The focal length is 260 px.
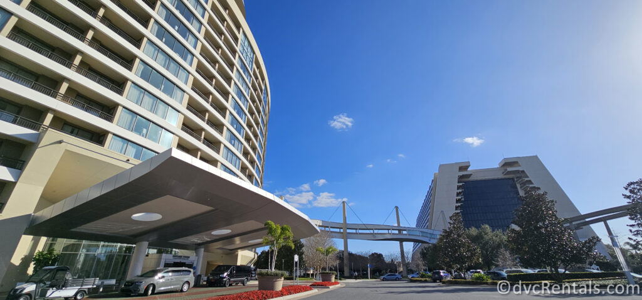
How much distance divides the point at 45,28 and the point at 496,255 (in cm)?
6967

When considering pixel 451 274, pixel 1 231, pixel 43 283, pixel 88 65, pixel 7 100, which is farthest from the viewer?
pixel 451 274

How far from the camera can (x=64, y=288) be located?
41.1 ft

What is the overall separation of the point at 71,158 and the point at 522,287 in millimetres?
35103

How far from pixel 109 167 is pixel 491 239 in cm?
6410

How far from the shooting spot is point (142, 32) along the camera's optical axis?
2264cm

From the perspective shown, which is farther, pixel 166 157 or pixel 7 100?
pixel 7 100

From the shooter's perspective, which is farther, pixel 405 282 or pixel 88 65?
pixel 405 282

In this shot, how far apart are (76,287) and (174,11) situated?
24.4m

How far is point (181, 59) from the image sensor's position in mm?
25594

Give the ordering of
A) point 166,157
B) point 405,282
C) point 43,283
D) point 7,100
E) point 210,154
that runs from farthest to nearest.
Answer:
1. point 405,282
2. point 210,154
3. point 7,100
4. point 43,283
5. point 166,157

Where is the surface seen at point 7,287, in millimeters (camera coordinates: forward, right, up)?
(14953, -17926, -7826)

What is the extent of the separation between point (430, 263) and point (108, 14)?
69.7m

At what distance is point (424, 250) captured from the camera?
2756 inches

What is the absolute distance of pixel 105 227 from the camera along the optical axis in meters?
17.7

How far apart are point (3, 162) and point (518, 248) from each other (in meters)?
40.8

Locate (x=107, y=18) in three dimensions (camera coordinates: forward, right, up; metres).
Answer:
(22.27, -18.16, 11.17)

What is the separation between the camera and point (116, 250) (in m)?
21.8

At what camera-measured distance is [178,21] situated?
26438mm

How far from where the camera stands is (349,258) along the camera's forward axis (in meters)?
75.4

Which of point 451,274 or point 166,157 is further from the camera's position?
point 451,274

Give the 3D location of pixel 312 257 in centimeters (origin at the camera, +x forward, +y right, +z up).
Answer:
(5131, -166, -2096)

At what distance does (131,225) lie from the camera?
17.5 metres
